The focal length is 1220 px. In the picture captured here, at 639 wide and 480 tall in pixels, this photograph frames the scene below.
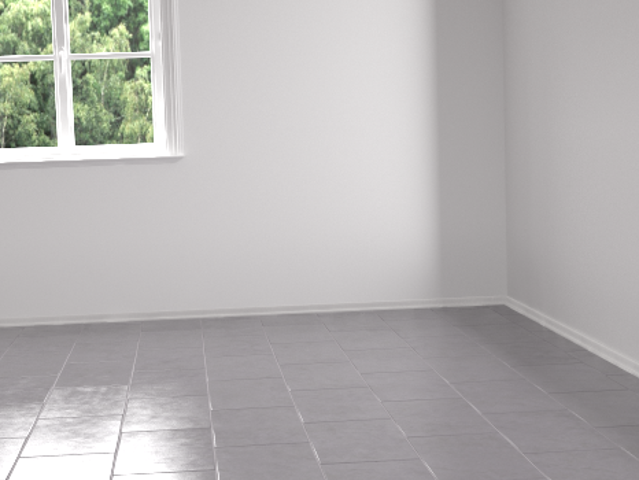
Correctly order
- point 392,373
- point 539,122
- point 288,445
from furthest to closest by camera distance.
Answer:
point 539,122, point 392,373, point 288,445

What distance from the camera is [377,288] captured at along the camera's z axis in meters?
6.49

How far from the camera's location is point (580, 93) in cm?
524

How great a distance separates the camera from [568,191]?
546cm

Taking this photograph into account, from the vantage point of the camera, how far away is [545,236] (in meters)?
5.84

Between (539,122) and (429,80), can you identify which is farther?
(429,80)

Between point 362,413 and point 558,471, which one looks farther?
point 362,413

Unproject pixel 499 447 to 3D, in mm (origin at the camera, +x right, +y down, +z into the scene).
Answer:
(546, 630, 3719)

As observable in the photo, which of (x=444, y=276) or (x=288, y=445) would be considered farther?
(x=444, y=276)

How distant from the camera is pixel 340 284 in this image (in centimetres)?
646

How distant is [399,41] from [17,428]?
318cm

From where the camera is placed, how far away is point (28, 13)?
250 inches

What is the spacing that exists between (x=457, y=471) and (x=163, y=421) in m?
1.14

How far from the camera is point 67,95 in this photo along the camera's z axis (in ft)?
21.0

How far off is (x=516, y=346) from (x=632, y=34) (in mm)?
1473

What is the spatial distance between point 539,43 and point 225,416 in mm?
2604

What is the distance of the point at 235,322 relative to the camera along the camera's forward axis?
620 centimetres

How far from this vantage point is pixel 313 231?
6.42 m

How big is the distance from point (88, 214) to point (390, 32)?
1.84 m

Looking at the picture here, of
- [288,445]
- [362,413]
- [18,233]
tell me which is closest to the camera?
[288,445]

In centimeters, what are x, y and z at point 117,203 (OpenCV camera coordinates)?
(-105, -19, 629)

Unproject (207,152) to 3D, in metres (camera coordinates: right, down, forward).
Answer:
(-0.58, -0.45, 6.32)

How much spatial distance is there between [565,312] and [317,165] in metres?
1.57
